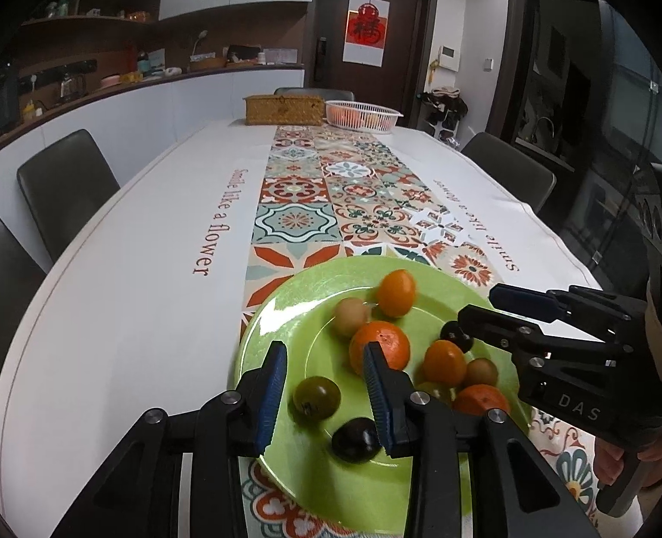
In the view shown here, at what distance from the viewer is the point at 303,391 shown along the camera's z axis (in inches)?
5.23

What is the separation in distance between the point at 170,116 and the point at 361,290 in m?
1.81

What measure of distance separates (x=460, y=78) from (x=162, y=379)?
2.47m

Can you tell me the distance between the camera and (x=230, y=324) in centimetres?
19.4

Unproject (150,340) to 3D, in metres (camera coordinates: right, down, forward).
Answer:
(-0.144, 0.055, 0.170)

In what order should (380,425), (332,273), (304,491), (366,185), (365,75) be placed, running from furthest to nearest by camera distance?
(365,75)
(366,185)
(332,273)
(304,491)
(380,425)

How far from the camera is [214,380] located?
0.16 m

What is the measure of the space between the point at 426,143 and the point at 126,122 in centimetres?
130.7

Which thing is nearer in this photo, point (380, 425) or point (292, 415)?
point (380, 425)

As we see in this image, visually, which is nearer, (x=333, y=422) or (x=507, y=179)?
(x=333, y=422)

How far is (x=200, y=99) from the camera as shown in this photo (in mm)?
1325

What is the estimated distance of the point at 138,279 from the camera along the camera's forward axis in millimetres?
216

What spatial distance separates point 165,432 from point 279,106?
0.87 m

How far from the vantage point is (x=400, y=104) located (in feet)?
6.39

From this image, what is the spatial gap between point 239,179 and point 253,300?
0.26m

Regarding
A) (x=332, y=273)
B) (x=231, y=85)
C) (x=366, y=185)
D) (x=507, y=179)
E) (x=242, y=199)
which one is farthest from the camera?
(x=231, y=85)

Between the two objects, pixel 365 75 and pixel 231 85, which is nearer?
pixel 231 85

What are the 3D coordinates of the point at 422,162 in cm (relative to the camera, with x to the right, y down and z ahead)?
(22.3, -26.3, 58.3)

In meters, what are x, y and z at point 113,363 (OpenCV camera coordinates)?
(-0.172, 0.073, 0.147)

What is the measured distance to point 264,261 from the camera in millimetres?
252

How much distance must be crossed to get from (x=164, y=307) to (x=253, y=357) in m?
0.11

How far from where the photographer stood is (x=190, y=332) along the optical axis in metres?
0.18

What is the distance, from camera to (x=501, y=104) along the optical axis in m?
1.25
